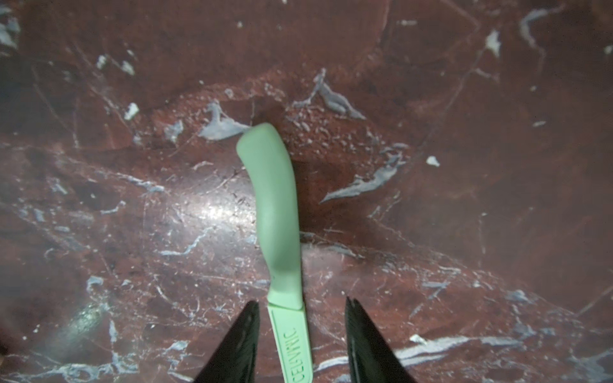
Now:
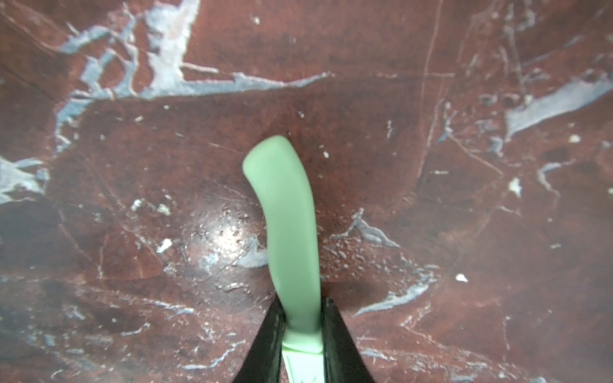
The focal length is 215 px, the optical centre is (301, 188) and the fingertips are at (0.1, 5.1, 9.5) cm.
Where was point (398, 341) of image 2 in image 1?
[366, 235]
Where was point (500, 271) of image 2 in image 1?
[475, 154]
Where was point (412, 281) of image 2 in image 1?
[379, 162]
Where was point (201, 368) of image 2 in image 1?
[176, 255]
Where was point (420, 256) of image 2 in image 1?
[387, 131]
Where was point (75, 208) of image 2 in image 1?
[46, 65]
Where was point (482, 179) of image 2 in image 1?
[455, 32]
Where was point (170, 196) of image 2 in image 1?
[132, 51]
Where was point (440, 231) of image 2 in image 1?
[408, 100]
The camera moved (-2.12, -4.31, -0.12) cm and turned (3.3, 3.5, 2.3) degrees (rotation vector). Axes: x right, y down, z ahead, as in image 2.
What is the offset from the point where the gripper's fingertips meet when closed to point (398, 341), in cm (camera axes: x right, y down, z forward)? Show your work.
In image 1: (366, 235)
Lens distortion: small
Without the rotation = (366, 235) rotated by (-3.3, -3.5, -2.3) degrees = (355, 245)
Shift in y = 245 - 341 = -96 px
Pixels from centre = 245 - 188 = 57 px
Depth = (focal length * move down - pixels from centre * move ahead) / shift = (215 * (-4.31) - 57 * (-0.12)) / (-96) = (-926.65 - (-6.84)) / (-96) = -919.81 / (-96) = 9.6 cm
Right of the camera ≈ 4.3 cm
Down from the camera ≈ 6.4 cm
Offset = (right, down, depth) - fingertips = (4.3, 6.4, 9.6) - (0.1, 5.1, 9.5) = (4.2, 1.3, 0.1) cm
Between the fingers? maybe
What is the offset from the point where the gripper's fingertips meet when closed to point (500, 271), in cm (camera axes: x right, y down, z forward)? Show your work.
In image 1: (475, 154)
Lens distortion: small
Without the rotation = (475, 154) rotated by (-3.3, -3.5, -2.3) degrees = (452, 162)
Shift in y = 162 - 271 = -109 px
Pixels from centre = 162 - 188 = -26 px
Depth = (focal length * move down - pixels from centre * move ahead) / shift = (215 * (-4.31) - (-26) * (-0.12)) / (-109) = (-926.65 - 3.12) / (-109) = -929.77 / (-109) = 8.5 cm
Right of the camera ≈ 7.9 cm
Down from the camera ≈ 3.1 cm
Offset = (right, down, depth) - fingertips = (7.9, 3.1, 8.5) - (0.1, 5.1, 9.5) = (7.8, -2.0, -1.0) cm
Between the fingers? no
